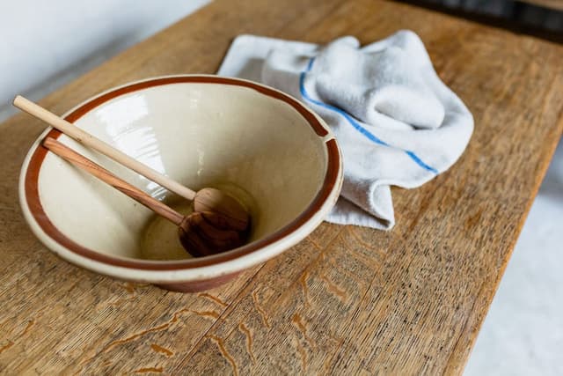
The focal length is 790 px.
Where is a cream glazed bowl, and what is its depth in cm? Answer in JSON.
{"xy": [193, 157], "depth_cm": 80.6}
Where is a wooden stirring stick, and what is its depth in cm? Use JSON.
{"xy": [98, 144], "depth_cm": 71.1}
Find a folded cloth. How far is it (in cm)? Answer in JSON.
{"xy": [366, 112], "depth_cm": 86.8}
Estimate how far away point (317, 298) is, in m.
0.72
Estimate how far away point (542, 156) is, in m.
0.89
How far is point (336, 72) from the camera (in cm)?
93.4
